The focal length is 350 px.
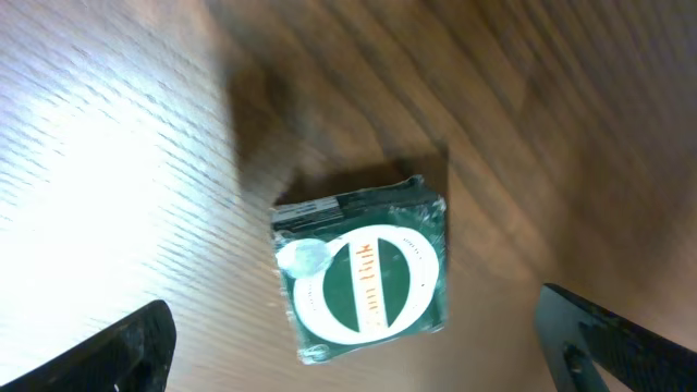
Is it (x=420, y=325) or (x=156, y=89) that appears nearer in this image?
(x=156, y=89)

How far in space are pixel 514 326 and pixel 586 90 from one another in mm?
132

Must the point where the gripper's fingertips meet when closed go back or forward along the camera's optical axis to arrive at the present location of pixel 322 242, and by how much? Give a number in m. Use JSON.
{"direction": "forward", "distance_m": 0.025}

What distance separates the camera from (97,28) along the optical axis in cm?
10.1

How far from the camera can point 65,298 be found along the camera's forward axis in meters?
0.134

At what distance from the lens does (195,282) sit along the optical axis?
0.144 metres

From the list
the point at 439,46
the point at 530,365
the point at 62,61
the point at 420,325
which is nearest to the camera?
the point at 62,61

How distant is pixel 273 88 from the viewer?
0.118 m

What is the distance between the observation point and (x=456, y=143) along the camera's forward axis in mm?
142

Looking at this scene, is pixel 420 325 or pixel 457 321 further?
pixel 457 321

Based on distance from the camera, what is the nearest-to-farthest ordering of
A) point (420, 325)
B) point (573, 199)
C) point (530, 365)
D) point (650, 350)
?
point (650, 350) < point (420, 325) < point (573, 199) < point (530, 365)

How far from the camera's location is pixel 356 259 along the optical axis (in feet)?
0.413

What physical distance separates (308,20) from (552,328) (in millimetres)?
112

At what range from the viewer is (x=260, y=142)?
0.125 m

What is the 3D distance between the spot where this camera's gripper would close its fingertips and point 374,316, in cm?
4.8

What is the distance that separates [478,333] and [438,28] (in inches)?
6.35

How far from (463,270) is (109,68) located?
16.5 centimetres

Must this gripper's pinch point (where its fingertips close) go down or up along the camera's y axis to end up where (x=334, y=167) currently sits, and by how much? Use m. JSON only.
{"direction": "up", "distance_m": 0.045}

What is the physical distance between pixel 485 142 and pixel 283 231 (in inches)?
3.51

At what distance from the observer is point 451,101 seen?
13.4cm

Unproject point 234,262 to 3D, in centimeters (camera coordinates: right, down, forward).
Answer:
(-4.5, 2.8, 14.4)

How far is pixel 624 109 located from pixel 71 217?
0.739 ft

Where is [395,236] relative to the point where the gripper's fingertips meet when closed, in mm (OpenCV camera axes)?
(18, -20, 31)

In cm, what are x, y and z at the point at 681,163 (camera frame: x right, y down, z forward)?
(16.8, -1.5, 17.5)

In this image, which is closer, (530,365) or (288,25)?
(288,25)

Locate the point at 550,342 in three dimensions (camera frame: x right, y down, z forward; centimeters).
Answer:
(5.2, 3.8, 8.9)

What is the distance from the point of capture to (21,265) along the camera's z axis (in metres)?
0.125
